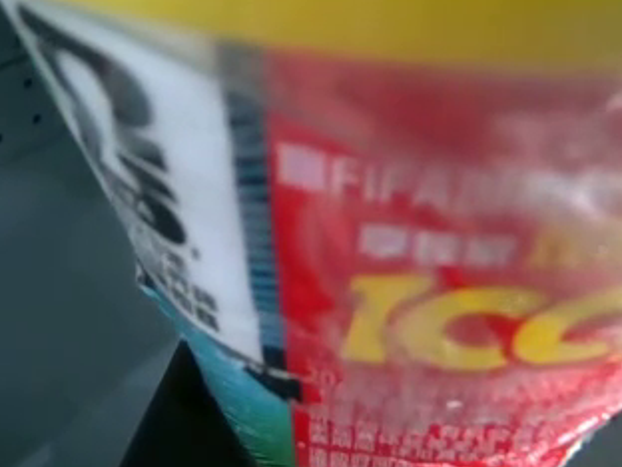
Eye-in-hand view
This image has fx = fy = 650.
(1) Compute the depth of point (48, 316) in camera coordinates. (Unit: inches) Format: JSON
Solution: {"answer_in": 12.0}
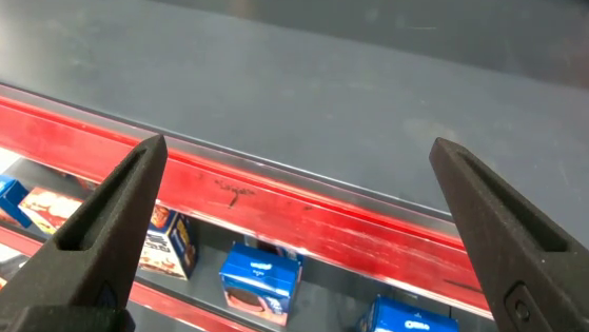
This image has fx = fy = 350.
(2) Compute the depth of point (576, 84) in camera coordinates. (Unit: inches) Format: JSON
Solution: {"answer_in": 10.2}
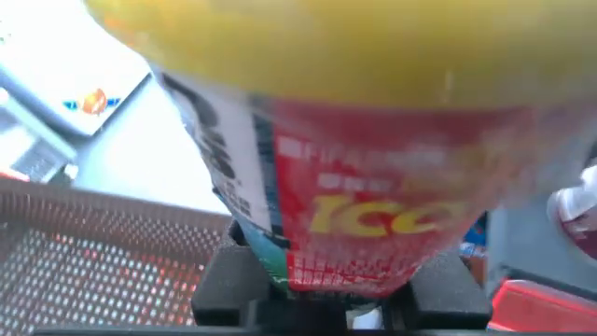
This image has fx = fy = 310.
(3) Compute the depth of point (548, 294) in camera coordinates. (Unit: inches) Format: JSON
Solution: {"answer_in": 7.6}
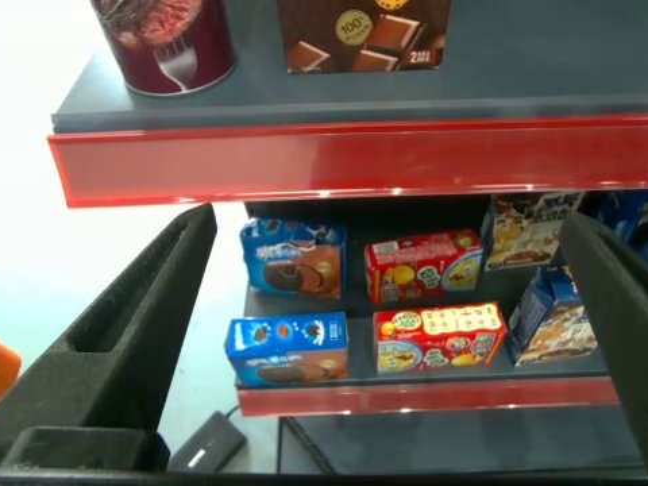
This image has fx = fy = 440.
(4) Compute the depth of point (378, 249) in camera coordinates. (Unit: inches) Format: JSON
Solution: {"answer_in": 22.7}
